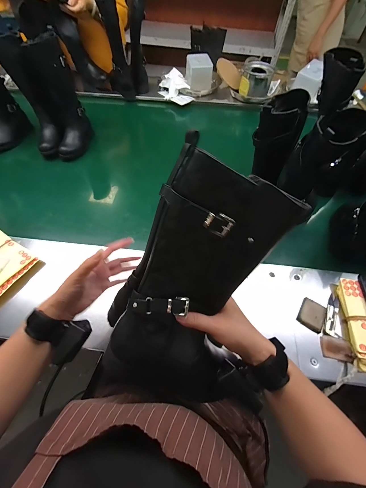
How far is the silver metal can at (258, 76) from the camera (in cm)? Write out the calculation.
Edges: (256, 60), (256, 98)
Real size: about 17.5 cm
Apparent size = 98 - 60 = 38 px
Focal length: about 210 px
Distance from the camera = focal length * real size / apparent size = 210 * 17.5 / 38 = 96.7 cm
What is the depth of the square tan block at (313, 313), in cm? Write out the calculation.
Edges: (299, 310), (324, 323)
Real size: about 6.3 cm
Apparent size = sqrt((324 - 299)^2 + (323 - 310)^2) = 28 px
Distance from the camera = focal length * real size / apparent size = 210 * 6.3 / 28 = 47.2 cm
